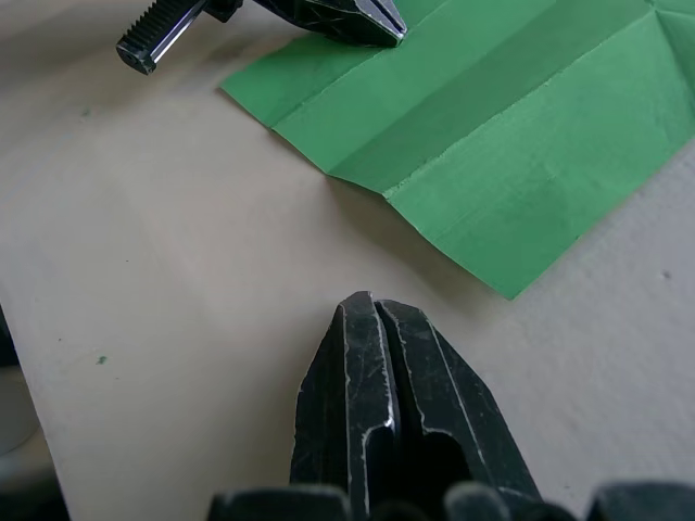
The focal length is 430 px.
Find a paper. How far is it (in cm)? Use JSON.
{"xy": [489, 121], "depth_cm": 12.0}
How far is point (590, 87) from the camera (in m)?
0.12
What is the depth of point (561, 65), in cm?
12.4
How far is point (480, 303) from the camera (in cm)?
10.5
